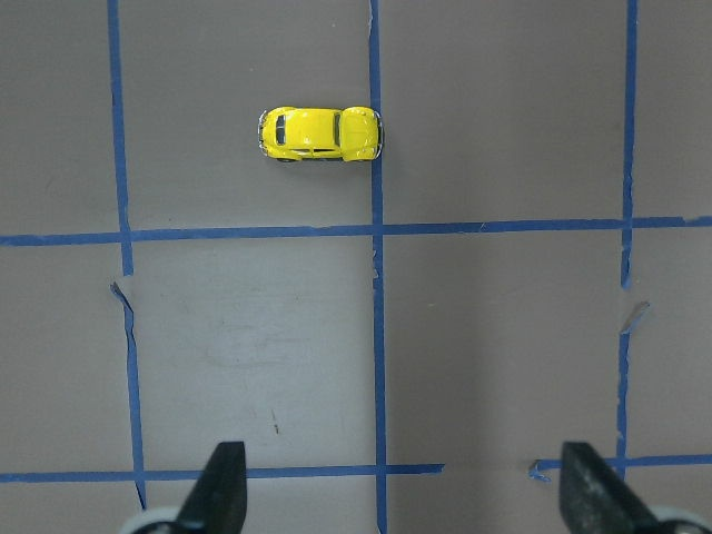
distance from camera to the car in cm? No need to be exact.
45 centimeters
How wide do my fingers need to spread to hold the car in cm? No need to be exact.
4 centimeters
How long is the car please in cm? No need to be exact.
11 centimeters
